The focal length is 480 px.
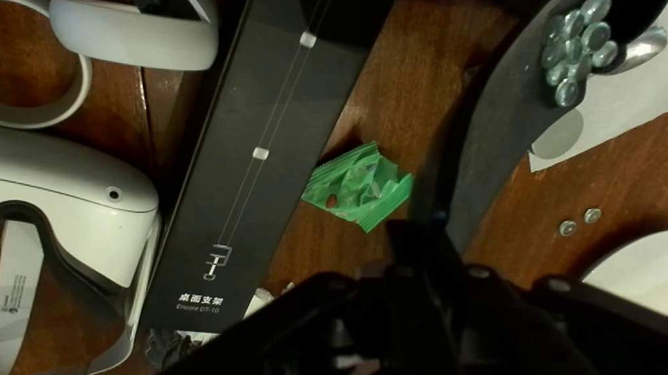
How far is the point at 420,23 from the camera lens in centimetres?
39.3

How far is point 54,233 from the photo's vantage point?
0.299m

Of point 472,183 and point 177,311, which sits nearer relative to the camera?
point 472,183

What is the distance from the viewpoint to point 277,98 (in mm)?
324

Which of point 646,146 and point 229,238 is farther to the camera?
point 646,146

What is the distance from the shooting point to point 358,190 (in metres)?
0.431

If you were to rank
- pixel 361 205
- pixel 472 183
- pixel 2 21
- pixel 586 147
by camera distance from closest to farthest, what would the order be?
pixel 472 183, pixel 2 21, pixel 361 205, pixel 586 147

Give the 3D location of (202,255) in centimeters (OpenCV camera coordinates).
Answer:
(-10.3, 5.3, 37.4)

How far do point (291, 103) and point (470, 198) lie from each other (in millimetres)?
187

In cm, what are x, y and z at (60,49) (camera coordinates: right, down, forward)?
(-18.8, -9.5, 33.0)

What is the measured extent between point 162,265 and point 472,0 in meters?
0.324

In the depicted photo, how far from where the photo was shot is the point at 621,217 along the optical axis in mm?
593

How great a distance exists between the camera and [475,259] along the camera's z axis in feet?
1.853

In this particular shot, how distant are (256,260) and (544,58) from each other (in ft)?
0.912

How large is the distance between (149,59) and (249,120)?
7.9 centimetres

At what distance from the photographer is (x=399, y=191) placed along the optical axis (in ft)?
1.438

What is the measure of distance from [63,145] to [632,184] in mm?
585

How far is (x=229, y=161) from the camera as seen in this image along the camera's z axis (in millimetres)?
338

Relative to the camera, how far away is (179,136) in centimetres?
38.6

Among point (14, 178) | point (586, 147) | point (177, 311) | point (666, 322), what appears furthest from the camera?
point (586, 147)

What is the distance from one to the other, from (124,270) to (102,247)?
30mm

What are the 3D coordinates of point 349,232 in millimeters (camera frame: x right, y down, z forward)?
(16, 46, 490)

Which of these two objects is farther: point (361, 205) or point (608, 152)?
point (608, 152)
